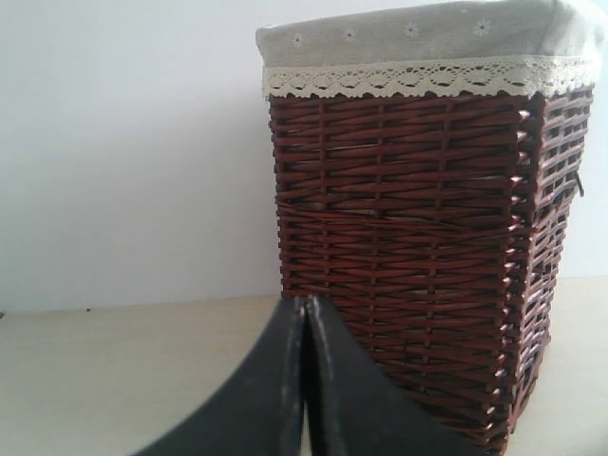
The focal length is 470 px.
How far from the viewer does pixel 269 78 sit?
0.388 metres

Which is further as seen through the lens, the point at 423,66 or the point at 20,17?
the point at 20,17

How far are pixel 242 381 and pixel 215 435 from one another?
16 millimetres

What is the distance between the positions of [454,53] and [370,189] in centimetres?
11.7

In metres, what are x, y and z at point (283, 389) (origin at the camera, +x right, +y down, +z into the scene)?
(-0.003, 0.029, 0.076)

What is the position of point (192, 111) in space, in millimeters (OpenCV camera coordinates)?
(-144, -125, 614)

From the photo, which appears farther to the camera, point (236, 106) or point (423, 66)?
point (236, 106)

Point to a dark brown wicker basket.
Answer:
(418, 247)

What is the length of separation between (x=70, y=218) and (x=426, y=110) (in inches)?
20.48

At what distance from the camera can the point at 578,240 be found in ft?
2.336

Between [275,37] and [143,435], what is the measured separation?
373mm

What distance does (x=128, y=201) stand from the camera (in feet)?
2.117

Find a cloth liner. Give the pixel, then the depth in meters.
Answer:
(418, 32), 0.322 meters

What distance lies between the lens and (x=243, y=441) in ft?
0.199

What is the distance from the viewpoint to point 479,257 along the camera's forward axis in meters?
0.345

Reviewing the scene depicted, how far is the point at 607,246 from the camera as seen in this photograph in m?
0.718

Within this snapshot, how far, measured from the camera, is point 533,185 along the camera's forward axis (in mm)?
325

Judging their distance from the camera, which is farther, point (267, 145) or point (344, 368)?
point (267, 145)

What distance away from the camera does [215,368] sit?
21.14 inches
